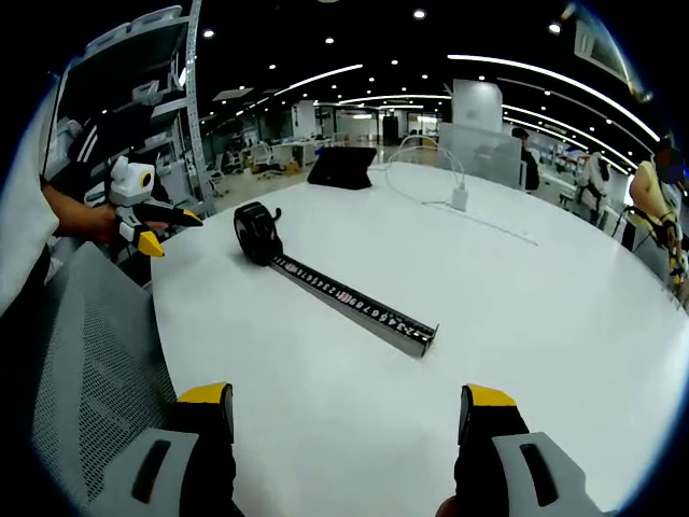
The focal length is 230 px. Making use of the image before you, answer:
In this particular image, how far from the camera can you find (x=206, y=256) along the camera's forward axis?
1.183 ft

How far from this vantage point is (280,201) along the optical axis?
564 millimetres

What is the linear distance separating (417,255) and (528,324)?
0.183 metres

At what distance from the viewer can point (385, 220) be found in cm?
42.6

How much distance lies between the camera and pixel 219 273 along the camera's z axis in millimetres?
315

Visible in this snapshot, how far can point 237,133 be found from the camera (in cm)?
430.3

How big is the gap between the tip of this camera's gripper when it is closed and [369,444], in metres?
0.062

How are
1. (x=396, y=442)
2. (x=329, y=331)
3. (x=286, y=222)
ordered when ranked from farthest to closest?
1. (x=286, y=222)
2. (x=329, y=331)
3. (x=396, y=442)

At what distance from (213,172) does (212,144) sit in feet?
2.839

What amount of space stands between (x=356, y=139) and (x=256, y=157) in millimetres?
2447

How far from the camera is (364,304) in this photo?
23.1 cm

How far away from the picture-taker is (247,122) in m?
4.319

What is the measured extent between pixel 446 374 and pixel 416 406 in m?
0.041

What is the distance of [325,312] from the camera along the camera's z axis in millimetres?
240

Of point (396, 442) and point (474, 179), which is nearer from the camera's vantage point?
point (396, 442)

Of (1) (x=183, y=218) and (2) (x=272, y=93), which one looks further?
(2) (x=272, y=93)

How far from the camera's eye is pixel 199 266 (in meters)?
0.336

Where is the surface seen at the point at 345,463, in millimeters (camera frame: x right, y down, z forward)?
(-2, 132, 118)

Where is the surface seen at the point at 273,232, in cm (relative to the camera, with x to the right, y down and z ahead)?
(-10.6, -5.9, 31.0)

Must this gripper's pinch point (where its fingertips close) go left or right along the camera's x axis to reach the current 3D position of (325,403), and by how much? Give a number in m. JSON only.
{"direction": "left", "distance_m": 0.022}

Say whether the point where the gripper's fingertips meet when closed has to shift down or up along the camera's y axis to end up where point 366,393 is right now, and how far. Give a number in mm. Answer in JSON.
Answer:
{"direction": "down", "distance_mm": 34}

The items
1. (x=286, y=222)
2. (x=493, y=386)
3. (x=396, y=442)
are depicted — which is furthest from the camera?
(x=286, y=222)

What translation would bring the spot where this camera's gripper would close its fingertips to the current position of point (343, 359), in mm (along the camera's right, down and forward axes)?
(-8, 14, 67)

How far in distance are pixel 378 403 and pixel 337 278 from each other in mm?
165

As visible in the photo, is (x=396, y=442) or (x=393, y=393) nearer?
(x=396, y=442)

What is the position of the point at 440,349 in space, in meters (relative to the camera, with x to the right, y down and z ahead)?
(0.087, 0.071, 0.193)

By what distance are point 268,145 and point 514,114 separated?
6389 mm
